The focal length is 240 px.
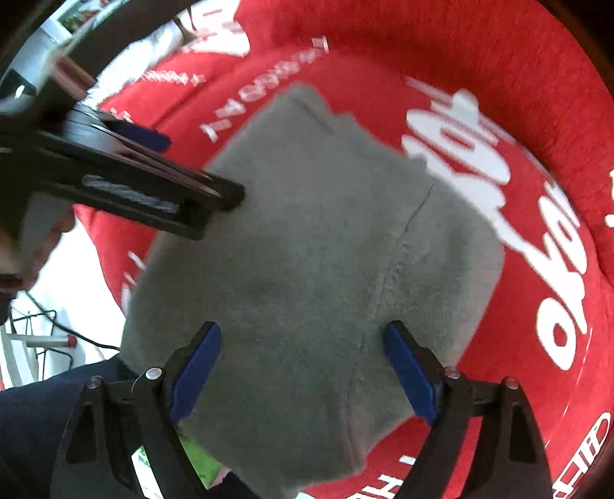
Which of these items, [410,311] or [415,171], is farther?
[415,171]

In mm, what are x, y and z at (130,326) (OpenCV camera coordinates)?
(-135, 51, 147)

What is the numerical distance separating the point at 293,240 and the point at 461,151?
0.215m

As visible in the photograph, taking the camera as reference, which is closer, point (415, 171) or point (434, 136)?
point (415, 171)

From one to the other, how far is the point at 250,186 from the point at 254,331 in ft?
0.297

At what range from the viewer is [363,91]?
232mm

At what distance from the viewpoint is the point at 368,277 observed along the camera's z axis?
0.388 feet

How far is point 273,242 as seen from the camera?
135 millimetres

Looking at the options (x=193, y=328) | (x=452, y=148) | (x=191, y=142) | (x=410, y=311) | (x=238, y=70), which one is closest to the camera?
(x=410, y=311)

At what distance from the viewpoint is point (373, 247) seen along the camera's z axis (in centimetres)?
12.2

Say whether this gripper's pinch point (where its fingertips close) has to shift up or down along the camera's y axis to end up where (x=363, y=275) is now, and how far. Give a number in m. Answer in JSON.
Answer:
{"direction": "up", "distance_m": 0.030}

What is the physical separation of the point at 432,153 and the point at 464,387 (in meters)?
0.215

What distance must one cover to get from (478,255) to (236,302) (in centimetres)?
14.3

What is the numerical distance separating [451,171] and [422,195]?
103mm

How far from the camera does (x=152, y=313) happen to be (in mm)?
142

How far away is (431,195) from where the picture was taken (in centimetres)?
12.6

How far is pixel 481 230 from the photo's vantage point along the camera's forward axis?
111mm

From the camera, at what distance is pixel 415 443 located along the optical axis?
0.130 meters

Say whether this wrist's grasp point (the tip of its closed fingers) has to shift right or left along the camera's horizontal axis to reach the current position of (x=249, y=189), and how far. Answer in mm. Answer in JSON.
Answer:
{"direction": "left", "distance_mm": 34}

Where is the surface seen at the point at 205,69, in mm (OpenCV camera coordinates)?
(-191, -385, 327)

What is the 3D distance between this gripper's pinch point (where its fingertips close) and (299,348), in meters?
0.016

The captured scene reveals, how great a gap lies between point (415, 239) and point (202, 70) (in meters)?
0.501

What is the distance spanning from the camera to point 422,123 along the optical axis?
0.674ft

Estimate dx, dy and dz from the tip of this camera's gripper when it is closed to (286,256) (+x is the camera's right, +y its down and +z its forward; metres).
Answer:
(-0.009, -0.039, 0.002)

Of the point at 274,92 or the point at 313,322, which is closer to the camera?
the point at 313,322

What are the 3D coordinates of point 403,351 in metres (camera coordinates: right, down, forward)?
(0.044, 0.038, 0.090)

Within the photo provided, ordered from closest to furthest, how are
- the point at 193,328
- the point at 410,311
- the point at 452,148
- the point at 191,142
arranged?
the point at 410,311
the point at 193,328
the point at 452,148
the point at 191,142
